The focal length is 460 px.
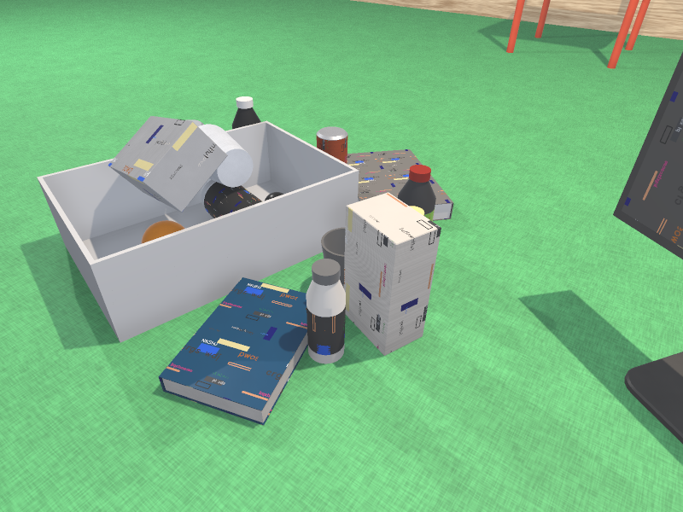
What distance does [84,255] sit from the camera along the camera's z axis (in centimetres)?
50.7

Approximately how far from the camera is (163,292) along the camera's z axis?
566mm

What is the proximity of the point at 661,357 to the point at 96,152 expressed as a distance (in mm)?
1091

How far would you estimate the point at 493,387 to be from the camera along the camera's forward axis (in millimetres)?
516

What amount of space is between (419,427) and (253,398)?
0.174 metres

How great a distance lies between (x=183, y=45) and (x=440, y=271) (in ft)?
5.448

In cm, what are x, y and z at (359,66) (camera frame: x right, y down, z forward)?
(6.3, -68.1, 164.3)

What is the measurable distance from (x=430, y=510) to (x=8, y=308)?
579 mm

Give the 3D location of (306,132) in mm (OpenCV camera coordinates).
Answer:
(-87, -302, 1122)

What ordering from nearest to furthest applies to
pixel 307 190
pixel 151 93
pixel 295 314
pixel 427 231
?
1. pixel 427 231
2. pixel 295 314
3. pixel 307 190
4. pixel 151 93

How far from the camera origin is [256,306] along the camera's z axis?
57.9 cm

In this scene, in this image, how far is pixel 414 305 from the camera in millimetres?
530

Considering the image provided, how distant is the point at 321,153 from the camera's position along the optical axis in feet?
2.415

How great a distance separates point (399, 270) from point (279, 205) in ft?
0.716

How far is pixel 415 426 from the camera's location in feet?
1.558

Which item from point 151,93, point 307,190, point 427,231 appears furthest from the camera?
point 151,93

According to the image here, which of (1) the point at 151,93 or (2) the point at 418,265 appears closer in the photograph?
(2) the point at 418,265

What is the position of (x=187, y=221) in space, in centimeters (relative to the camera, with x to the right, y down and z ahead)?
(-26.3, -5.9, 78.1)

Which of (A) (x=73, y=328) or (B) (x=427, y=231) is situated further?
(A) (x=73, y=328)

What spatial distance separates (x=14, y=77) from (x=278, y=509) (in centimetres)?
164.5

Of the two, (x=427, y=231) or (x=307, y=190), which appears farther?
(x=307, y=190)

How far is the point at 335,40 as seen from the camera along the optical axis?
1983 millimetres

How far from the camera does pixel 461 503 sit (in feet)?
1.353
